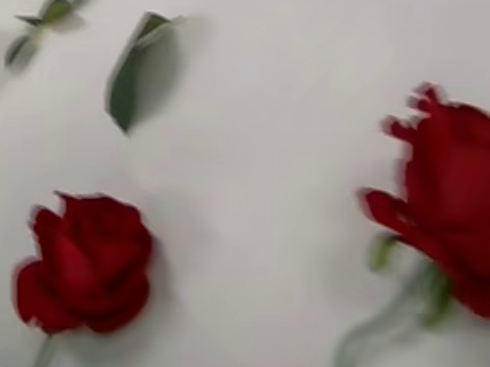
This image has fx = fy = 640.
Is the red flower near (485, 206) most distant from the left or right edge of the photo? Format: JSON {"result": "left"}
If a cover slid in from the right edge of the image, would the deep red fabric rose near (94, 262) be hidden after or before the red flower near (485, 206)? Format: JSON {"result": "after"}
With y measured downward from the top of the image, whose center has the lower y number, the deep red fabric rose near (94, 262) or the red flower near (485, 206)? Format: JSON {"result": "the red flower"}
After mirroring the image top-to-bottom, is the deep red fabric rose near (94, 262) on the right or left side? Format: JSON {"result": "left"}
